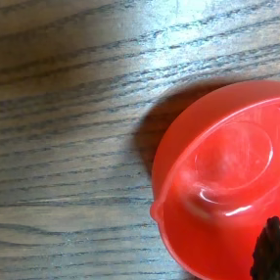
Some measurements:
Question: Which is farther out, pixel x=170, y=138 or the orange-red scoop near x=275, y=176?
Answer: orange-red scoop near x=275, y=176

Question: Is pixel x=135, y=23 or pixel x=77, y=260 the nearer one?
Answer: pixel x=135, y=23

Question: How much distance lies between the orange-red scoop near x=275, y=176 and pixel x=0, y=146, point to point, in m? Digits only.
Answer: 0.100

